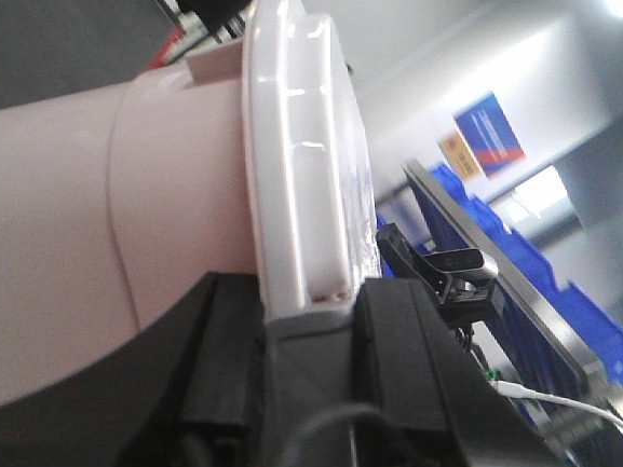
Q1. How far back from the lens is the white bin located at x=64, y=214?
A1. 13.1 cm

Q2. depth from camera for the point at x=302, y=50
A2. 12.0 cm

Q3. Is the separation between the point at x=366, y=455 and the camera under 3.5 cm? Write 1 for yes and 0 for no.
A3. 0

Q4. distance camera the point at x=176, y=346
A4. 8.5 cm

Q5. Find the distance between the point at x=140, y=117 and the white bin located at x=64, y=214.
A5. 3.1 cm

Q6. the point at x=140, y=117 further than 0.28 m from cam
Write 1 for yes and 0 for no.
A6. 0

